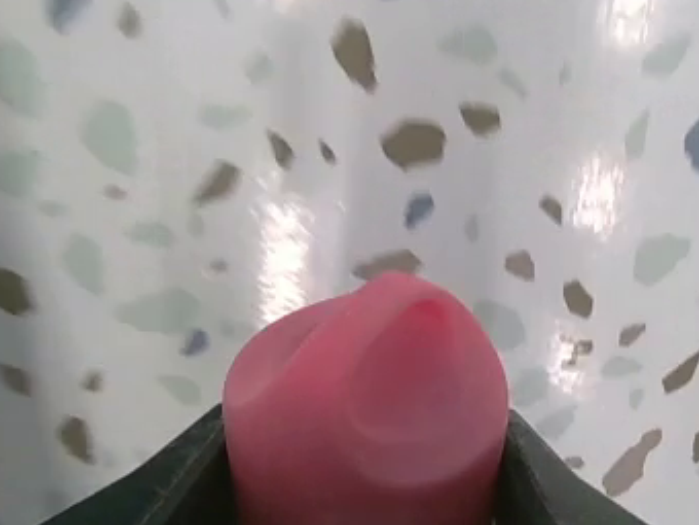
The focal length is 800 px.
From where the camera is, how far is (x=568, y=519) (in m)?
0.088

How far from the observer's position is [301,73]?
0.235 meters

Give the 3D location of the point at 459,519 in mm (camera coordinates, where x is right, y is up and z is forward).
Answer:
(15, -36, 109)

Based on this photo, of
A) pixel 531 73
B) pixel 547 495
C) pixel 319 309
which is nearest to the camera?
pixel 547 495

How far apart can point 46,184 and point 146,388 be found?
73 millimetres

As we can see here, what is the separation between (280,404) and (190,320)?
0.164 metres

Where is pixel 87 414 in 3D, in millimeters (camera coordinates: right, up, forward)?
(-88, -52, 276)

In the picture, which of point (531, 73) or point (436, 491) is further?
point (531, 73)

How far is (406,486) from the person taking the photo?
0.333 feet

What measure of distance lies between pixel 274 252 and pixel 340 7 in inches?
3.00

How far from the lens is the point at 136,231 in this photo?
25.3 centimetres

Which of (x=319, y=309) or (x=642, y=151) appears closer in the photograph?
(x=319, y=309)

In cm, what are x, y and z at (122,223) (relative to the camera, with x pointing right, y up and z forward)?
(-6.9, 1.2, 25.2)

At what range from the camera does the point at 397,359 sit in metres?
0.104

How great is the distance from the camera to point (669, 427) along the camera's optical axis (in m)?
0.273

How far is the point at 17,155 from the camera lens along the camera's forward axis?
246 millimetres

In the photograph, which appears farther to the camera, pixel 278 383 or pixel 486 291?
pixel 486 291

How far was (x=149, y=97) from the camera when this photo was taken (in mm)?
239

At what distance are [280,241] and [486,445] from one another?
154 millimetres

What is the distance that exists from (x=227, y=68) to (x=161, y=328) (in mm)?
86

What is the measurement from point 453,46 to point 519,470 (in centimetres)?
15.4

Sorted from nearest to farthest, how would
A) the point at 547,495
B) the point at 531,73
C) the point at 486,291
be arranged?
1. the point at 547,495
2. the point at 531,73
3. the point at 486,291

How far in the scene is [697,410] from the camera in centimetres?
27.0
